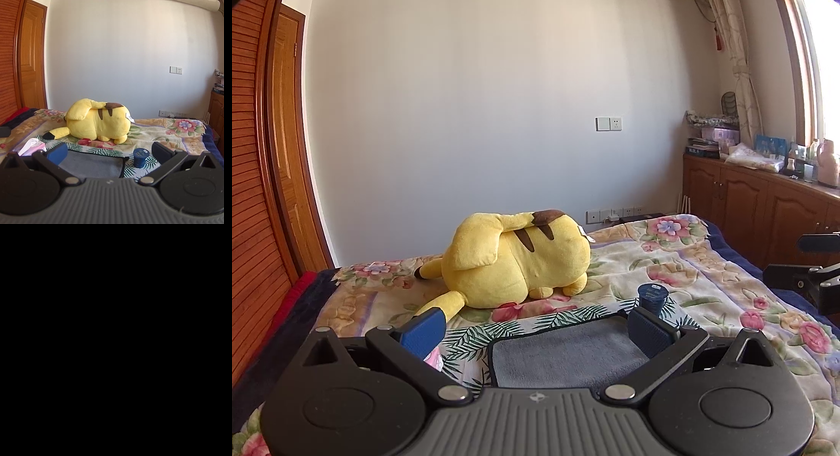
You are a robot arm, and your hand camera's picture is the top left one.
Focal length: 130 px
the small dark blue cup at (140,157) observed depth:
44.8 cm
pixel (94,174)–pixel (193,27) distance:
185.1 cm
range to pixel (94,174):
42.0 cm
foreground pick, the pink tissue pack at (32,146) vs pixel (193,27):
the pink tissue pack at (32,146)
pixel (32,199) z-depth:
3.6 cm
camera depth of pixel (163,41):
128.5 cm
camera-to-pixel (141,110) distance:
162.4 cm
